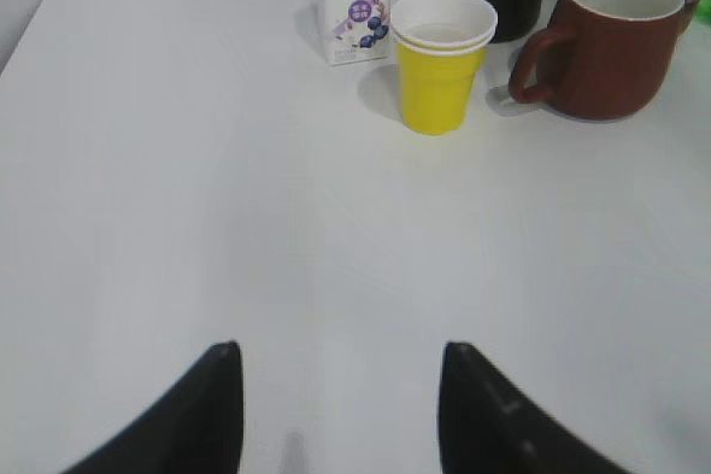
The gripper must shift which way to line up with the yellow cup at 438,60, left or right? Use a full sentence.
To bring the tool in line with the yellow cup at 438,60, nudge it right.
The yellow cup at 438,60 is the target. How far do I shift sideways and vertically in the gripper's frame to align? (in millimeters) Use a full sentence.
The sideways and vertical offset from the gripper's axis to the yellow cup at 438,60 is 69 millimeters to the right and 34 millimeters up.
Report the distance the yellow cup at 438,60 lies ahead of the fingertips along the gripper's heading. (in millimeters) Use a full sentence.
Counting only the direction the gripper points, the yellow cup at 438,60 is ahead of the jaw tips by 302 millimeters.
